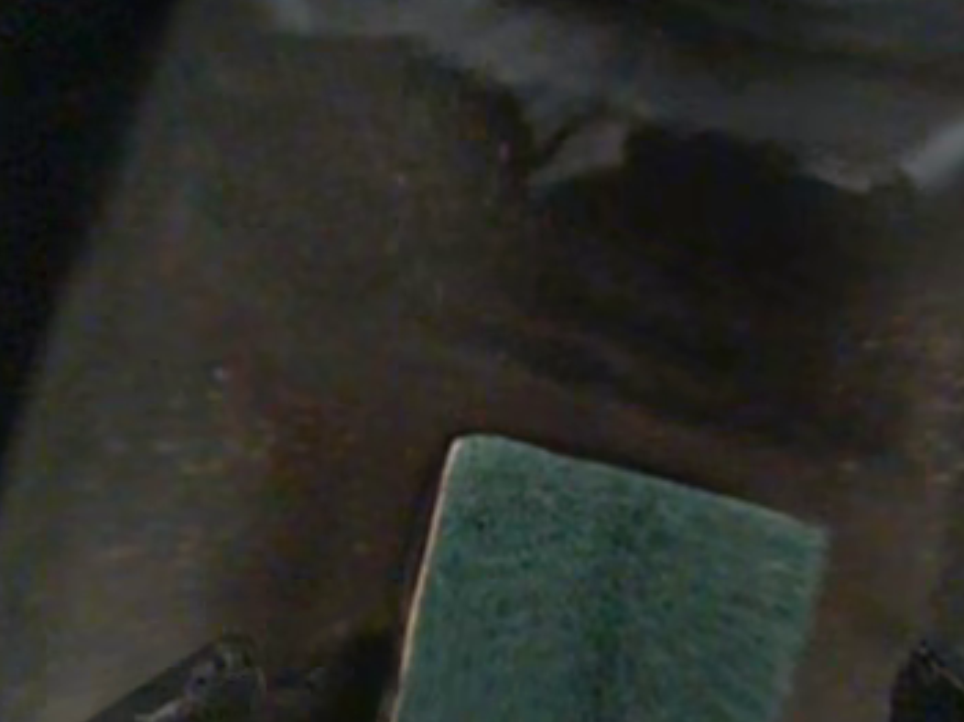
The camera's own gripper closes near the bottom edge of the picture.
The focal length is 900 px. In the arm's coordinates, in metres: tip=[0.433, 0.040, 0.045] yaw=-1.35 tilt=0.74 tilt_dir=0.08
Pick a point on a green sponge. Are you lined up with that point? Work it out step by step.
Green sponge: pixel (602, 660)
Spot straight below the gripper: (533, 665)
Gap right in the picture: about 0.011 m
Gap up in the picture: about 0.001 m
Picture right, in the arm's axes = (cos(yaw), sin(yaw)) = (cos(-1.35), sin(-1.35)) = (0.219, -0.976)
Picture up, in the arm's axes = (-sin(yaw), cos(yaw)) = (0.976, 0.219)
Move = gap right * picture right + gap up * picture up = 0.011 * (0.219, -0.976) + 0.001 * (0.976, 0.219) = (0.003, -0.011) m
Goal = tip + move = (0.433, 0.040) + (0.003, -0.011) = (0.436, 0.029) m
Length of the move = sqrt(0.003^2 + (-0.011)^2) = 0.011 m
Lined up (within 0.02 m)? 0.011 < 0.02, so yes
